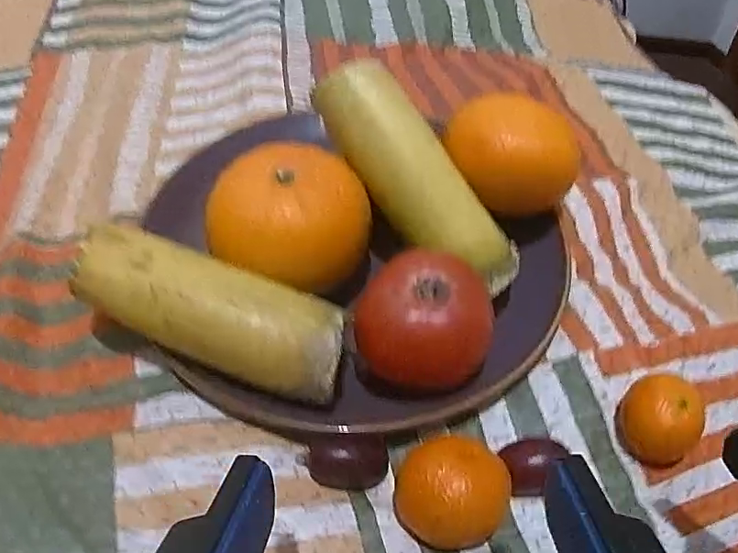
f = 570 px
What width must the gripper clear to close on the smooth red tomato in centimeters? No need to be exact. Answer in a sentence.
It measures about 5 cm.
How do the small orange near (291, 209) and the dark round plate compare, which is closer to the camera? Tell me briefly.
Going with the small orange.
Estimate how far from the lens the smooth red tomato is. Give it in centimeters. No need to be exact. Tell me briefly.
Around 18 cm.
